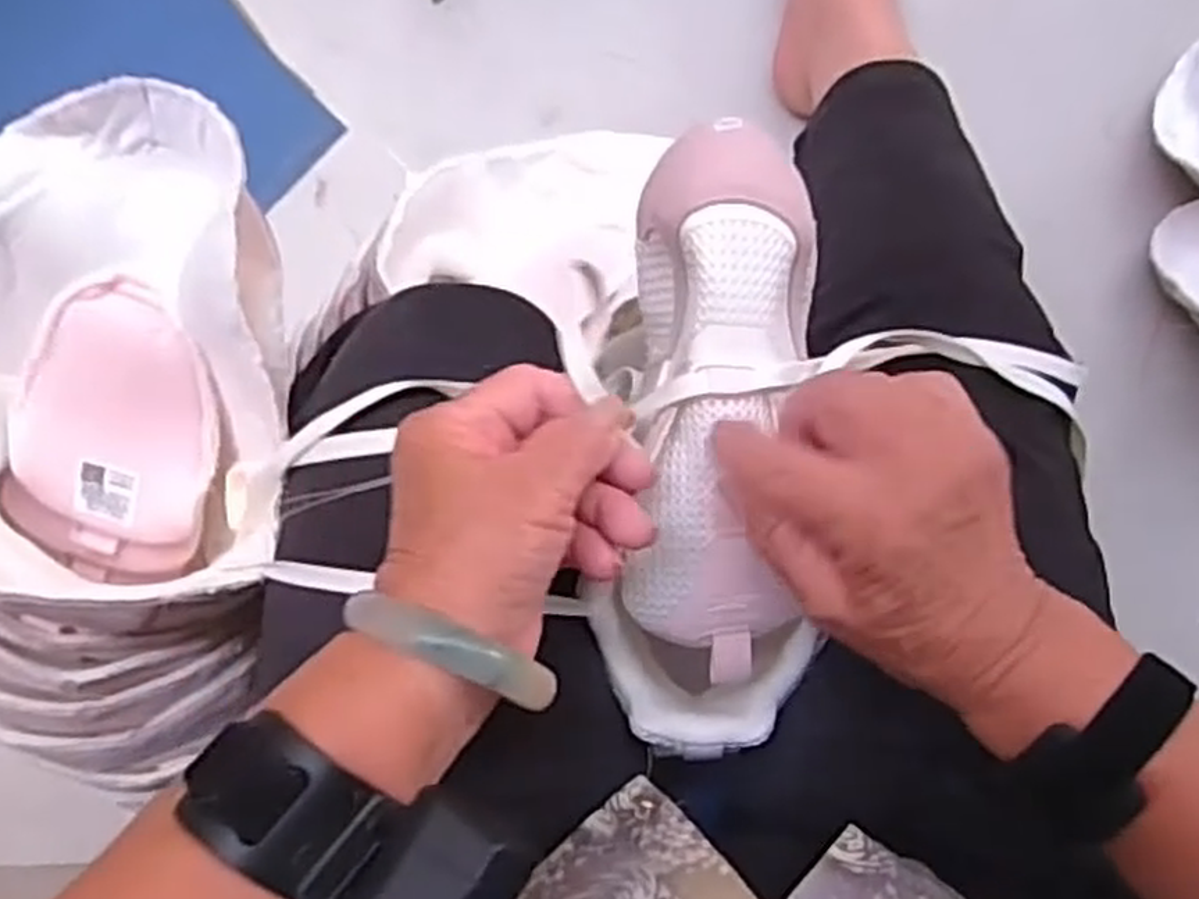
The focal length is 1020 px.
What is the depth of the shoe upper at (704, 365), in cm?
39.9
